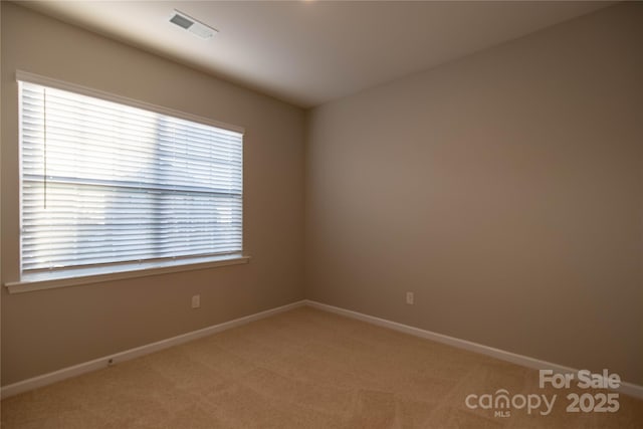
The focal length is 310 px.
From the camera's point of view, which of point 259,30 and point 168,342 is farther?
point 168,342

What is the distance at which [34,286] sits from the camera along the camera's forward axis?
222 centimetres

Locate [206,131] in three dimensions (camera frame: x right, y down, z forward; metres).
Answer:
(-1.21, -0.88, 3.30)

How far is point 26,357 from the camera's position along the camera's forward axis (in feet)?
7.23

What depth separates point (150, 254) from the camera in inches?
114

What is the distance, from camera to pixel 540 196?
2521 mm

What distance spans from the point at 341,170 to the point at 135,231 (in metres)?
2.32

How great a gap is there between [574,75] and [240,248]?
3.40m

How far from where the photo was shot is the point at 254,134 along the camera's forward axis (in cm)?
369

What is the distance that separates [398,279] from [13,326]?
10.5 ft

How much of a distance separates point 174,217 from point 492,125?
3.06 metres

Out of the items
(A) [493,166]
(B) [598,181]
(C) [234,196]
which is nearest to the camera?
(B) [598,181]

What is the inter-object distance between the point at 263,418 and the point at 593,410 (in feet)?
6.84

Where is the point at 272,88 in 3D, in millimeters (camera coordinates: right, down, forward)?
(-559, -1442, 3613)

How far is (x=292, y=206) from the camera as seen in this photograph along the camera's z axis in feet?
13.6

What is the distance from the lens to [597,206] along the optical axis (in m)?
2.29

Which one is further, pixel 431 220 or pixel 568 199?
pixel 431 220

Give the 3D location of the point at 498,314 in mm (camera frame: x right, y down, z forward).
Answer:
(1539, 872, 2730)

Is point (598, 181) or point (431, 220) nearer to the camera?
point (598, 181)

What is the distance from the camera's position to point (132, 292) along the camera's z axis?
2705mm

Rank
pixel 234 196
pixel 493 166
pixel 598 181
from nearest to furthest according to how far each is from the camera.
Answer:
pixel 598 181, pixel 493 166, pixel 234 196

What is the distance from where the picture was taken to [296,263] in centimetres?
423

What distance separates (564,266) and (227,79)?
354 centimetres
